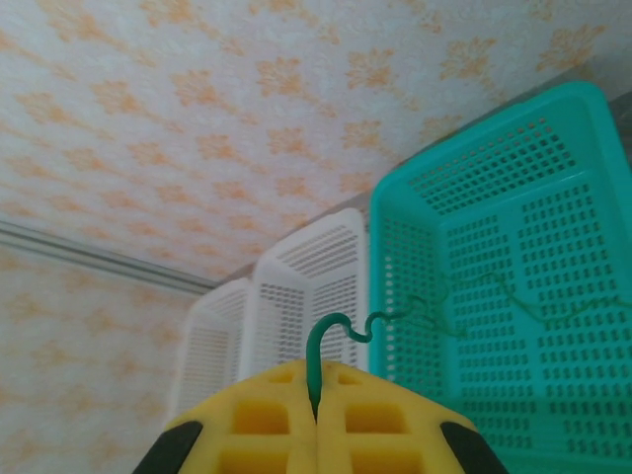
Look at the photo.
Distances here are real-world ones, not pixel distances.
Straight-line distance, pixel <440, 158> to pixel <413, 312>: 18.2 cm.
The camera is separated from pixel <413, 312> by 45.6 cm.
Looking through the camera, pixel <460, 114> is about 43.9 cm away.
